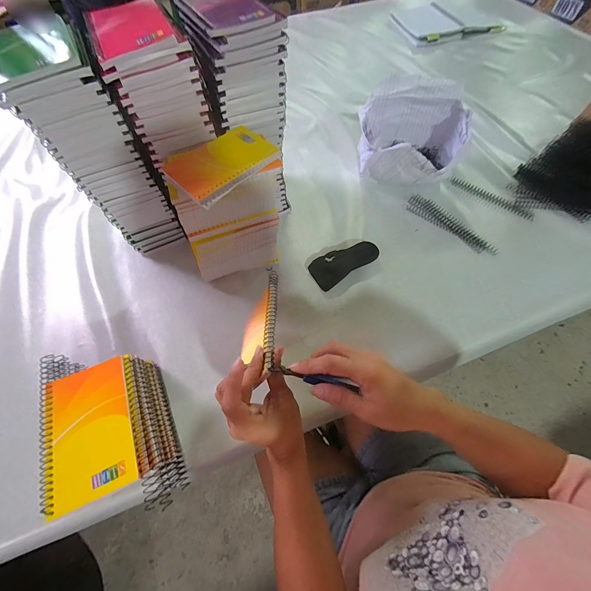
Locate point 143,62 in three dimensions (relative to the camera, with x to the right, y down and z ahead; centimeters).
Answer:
(-16.1, -24.6, 29.7)

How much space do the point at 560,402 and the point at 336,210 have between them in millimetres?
1224

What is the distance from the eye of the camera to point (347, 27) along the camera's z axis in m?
0.915

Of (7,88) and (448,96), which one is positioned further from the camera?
(448,96)

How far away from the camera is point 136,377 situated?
0.324m

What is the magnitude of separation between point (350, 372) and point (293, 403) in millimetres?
77

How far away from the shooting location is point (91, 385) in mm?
320

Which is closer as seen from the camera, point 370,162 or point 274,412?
point 274,412

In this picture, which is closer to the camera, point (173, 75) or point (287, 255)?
point (173, 75)

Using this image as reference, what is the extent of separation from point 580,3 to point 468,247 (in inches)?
62.12

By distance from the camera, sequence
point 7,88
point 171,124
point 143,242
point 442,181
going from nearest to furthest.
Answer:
point 7,88
point 171,124
point 143,242
point 442,181

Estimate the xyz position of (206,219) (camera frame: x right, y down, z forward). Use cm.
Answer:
(-12.0, -10.2, 37.7)

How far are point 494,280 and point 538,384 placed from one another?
99.3 centimetres

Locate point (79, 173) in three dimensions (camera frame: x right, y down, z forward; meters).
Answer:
(-0.276, -0.155, 0.358)

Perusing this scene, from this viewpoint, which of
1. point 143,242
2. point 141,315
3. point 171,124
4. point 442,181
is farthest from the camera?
point 442,181

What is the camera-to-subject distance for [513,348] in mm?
1182

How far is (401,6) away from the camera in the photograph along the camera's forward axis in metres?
0.921

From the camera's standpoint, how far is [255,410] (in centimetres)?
26.9

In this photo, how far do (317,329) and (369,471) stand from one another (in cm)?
26.7

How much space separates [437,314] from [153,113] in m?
0.471

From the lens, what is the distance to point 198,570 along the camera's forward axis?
89.6 centimetres

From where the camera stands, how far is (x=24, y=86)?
0.273m

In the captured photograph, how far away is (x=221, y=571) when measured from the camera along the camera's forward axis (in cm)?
89.3
